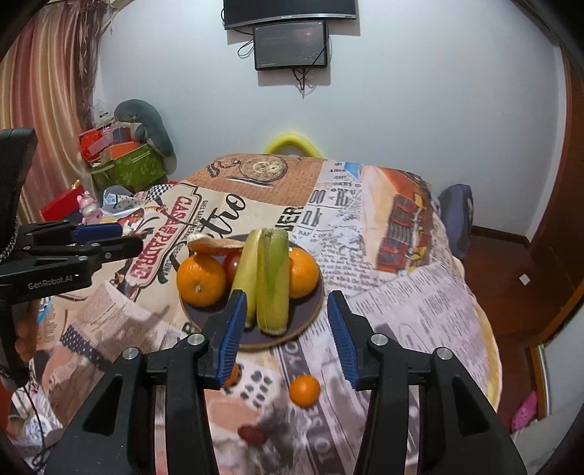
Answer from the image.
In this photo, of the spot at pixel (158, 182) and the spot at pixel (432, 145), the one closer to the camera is the spot at pixel (432, 145).
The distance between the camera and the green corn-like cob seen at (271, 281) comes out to 23.0 centimetres.
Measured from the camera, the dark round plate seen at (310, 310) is 26.8 centimetres away.
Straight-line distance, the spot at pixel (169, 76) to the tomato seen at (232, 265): 159.4 centimetres.
